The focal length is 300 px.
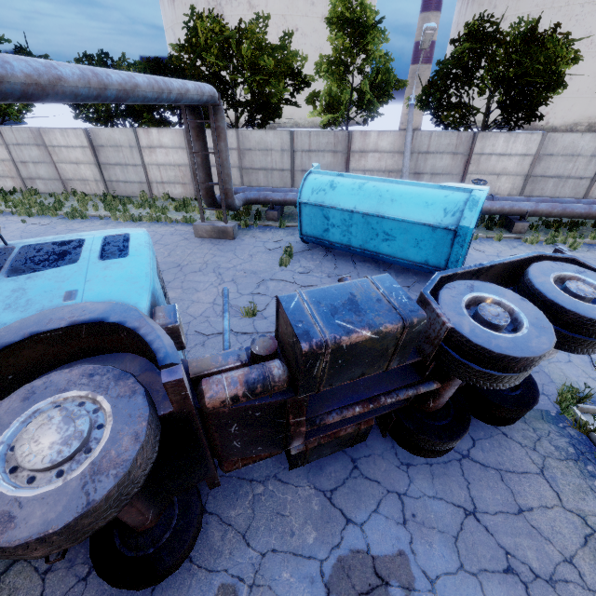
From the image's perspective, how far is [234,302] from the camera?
8.60 m

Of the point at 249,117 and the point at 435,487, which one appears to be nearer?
the point at 435,487

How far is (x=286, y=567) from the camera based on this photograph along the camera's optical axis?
3662 millimetres

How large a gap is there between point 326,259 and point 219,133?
617cm

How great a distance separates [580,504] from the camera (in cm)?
424

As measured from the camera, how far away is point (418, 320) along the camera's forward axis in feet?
9.94

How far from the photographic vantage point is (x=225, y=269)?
10305 mm

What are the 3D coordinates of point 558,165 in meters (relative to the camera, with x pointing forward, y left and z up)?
(14.09, -12.31, 6.28)

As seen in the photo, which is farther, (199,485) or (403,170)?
(403,170)

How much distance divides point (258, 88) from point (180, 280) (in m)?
12.4

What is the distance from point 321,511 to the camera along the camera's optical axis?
4164 millimetres

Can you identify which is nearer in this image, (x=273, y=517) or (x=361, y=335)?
(x=361, y=335)

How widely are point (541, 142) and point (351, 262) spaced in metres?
11.3

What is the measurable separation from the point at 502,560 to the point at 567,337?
290cm

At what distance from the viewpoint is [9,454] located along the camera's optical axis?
2.08 m

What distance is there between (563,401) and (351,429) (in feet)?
13.7

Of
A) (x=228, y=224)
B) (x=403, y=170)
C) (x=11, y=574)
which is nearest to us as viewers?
(x=11, y=574)

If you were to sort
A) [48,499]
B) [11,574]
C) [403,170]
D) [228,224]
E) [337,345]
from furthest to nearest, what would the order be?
[403,170]
[228,224]
[11,574]
[337,345]
[48,499]

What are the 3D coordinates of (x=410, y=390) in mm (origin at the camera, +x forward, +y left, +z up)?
(4109, -1547, -1278)

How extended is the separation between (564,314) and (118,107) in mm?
29300

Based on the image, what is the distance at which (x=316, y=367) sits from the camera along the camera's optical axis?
2.88 meters

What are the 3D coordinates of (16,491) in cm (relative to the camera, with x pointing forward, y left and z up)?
(191, 180, -124)

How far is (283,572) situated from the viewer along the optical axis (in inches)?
143
